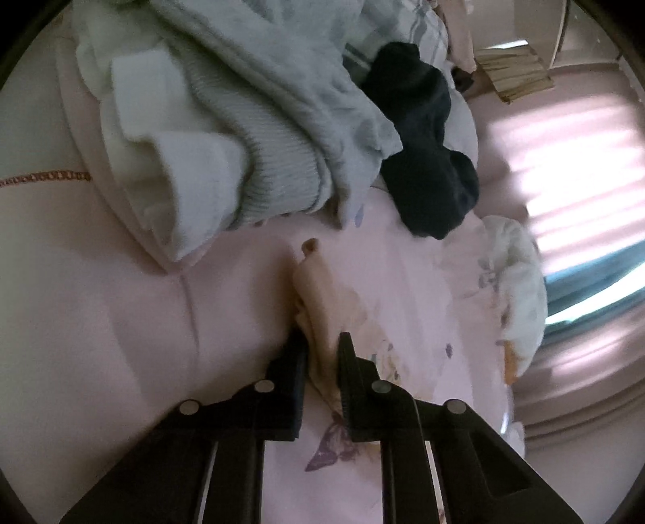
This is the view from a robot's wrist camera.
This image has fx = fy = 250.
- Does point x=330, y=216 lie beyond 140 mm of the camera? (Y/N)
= Y
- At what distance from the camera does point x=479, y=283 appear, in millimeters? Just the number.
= 525
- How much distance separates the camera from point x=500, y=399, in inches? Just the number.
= 19.5
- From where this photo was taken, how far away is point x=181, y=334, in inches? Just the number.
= 2.9
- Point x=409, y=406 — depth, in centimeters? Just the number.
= 6.6
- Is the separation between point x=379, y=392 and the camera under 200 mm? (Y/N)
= Y
